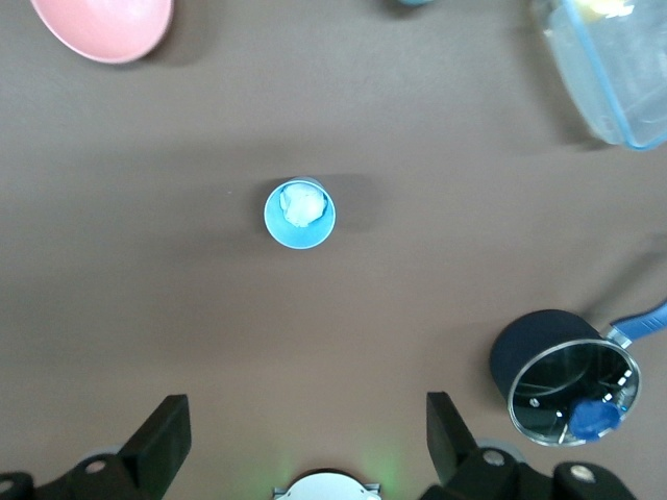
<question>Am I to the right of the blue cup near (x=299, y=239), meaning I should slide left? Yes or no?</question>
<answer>Yes.</answer>
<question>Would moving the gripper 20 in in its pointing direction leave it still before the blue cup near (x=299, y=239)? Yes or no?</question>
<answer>No.</answer>
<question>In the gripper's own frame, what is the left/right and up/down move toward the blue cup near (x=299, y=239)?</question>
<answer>1.2 in left; 1.4 in up.</answer>
